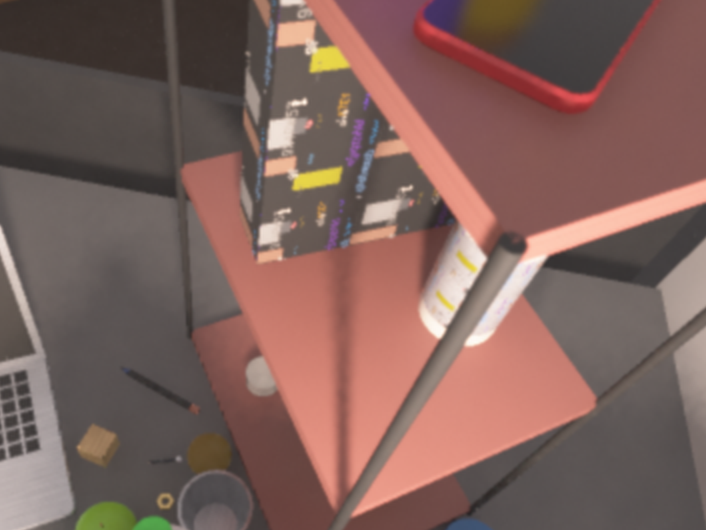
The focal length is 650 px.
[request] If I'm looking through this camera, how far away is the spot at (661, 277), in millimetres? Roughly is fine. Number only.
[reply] 2269
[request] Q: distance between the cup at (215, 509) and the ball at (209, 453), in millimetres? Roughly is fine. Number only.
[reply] 70
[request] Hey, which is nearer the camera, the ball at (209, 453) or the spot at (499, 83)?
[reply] spot at (499, 83)
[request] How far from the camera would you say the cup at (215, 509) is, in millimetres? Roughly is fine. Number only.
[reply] 731
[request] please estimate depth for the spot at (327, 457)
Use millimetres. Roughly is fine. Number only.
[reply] 466
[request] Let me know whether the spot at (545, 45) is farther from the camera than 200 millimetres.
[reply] yes
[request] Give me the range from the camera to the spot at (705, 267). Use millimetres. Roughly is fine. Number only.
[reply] 966
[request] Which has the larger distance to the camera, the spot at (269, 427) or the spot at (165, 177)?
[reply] spot at (165, 177)
